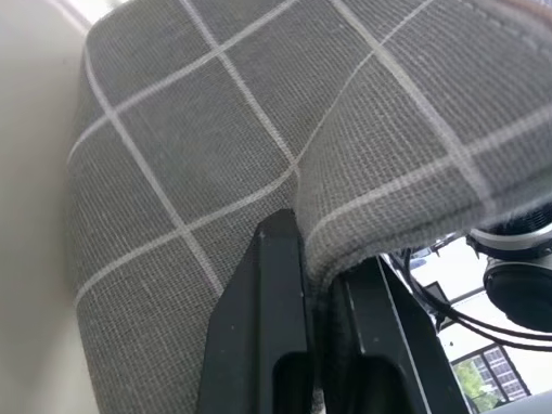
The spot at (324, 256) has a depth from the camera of 0.067 metres.
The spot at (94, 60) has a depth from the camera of 0.135 metres.
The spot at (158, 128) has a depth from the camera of 0.117 metres.
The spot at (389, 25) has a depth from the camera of 0.095 metres.
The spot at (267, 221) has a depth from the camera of 0.078 metres.
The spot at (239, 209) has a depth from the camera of 0.101 metres.
